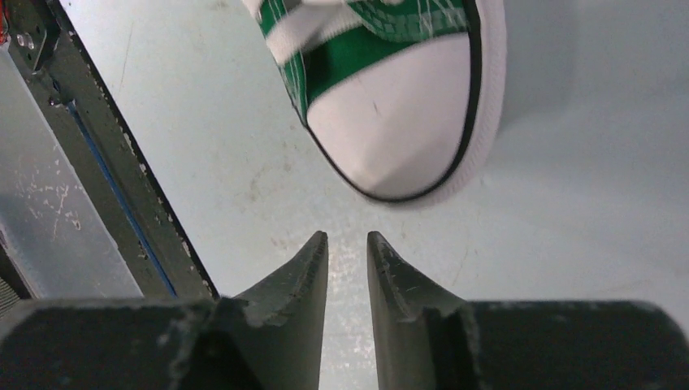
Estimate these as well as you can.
Advance the TCP 40 mm along its approach direction: would it remain short of the shoe?
No

Tell me if the shoe is further right than the fingers.
Yes

